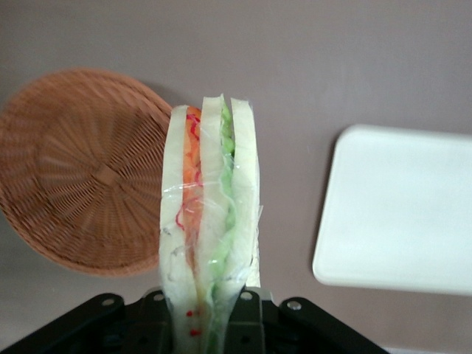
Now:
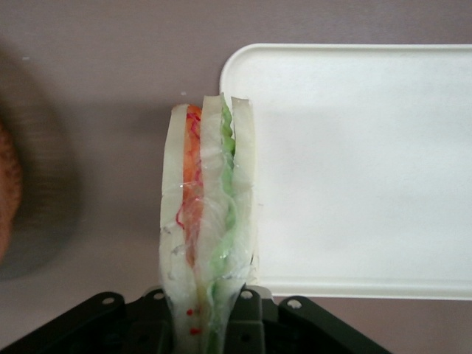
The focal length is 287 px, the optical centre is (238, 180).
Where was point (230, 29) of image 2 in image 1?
[344, 114]
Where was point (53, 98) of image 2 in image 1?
hidden
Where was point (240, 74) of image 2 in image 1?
[345, 140]
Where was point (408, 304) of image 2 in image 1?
[426, 295]
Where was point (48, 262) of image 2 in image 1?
hidden
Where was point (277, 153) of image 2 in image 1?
[359, 188]
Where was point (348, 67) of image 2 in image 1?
[408, 142]
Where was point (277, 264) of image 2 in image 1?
[346, 261]
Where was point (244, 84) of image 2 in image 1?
[347, 146]
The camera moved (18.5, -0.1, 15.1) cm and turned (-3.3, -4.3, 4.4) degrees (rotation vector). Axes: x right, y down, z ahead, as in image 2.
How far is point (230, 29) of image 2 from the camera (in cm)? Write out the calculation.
Same point in image 1: (344, 114)
Lens distortion: small
Without the rotation = (344, 114) rotated by (3.3, 4.3, -4.4) degrees = (365, 85)
Shift in x = 365 − 230 = 135 px
Pixels from centre = 365 − 238 = 127 px
Depth = (focal length × move right − pixels from centre × move ahead) / shift = (287 × 18.5 − 127 × 15.1) / 135 = (5309.5 − 1917.7) / 135 = 3391.8 / 135 = 25.1 cm
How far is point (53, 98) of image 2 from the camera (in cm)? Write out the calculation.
Same point in image 1: hidden, so can't triangulate
Estimated depth ≈ 27.5 cm
